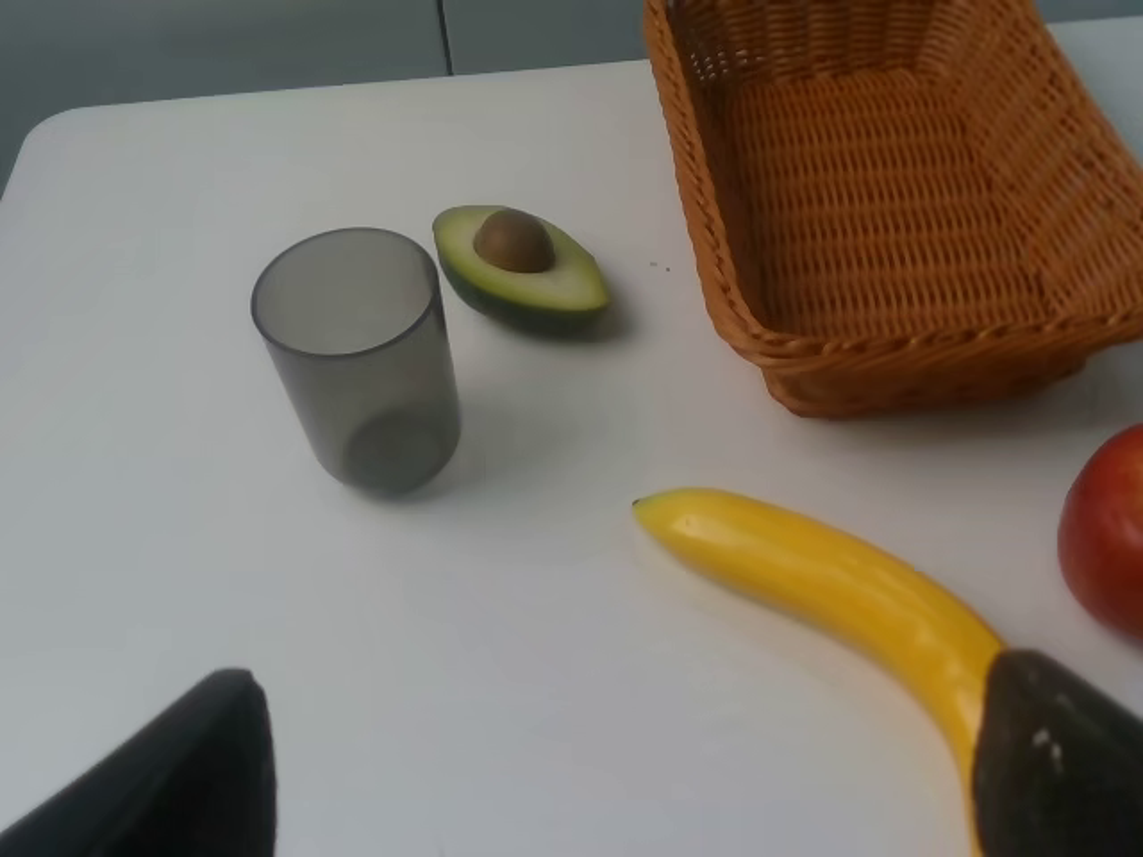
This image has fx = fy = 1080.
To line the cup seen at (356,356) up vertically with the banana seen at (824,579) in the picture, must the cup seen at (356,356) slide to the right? Yes
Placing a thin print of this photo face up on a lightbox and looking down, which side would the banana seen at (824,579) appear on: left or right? Right
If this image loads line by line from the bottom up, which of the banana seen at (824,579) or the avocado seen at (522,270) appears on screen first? The banana
